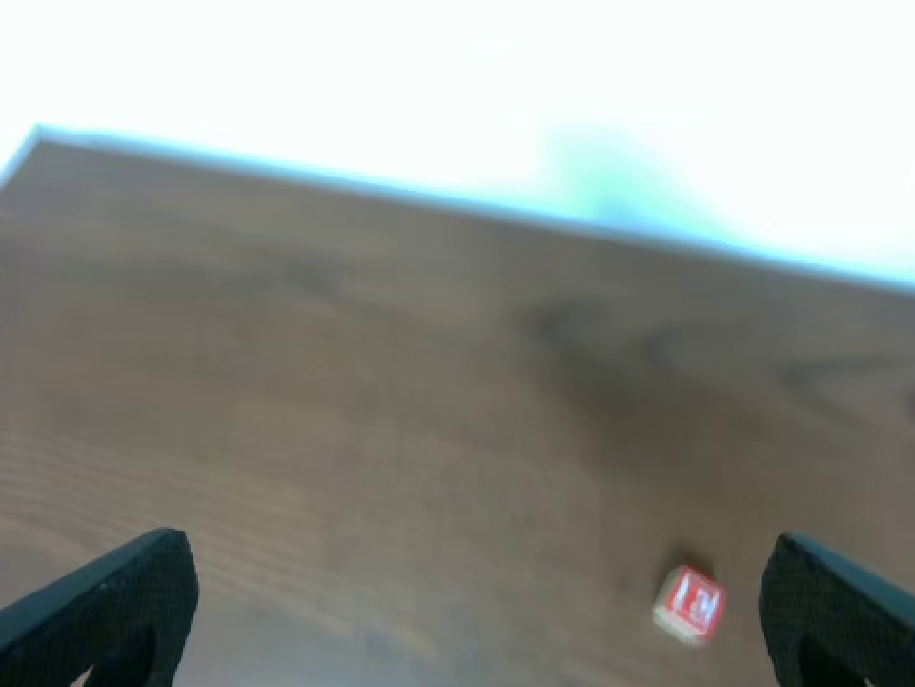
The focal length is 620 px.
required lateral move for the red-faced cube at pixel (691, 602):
Right
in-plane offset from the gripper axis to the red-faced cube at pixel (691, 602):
Right by 13cm / down by 23cm
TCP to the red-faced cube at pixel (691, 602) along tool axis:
20cm
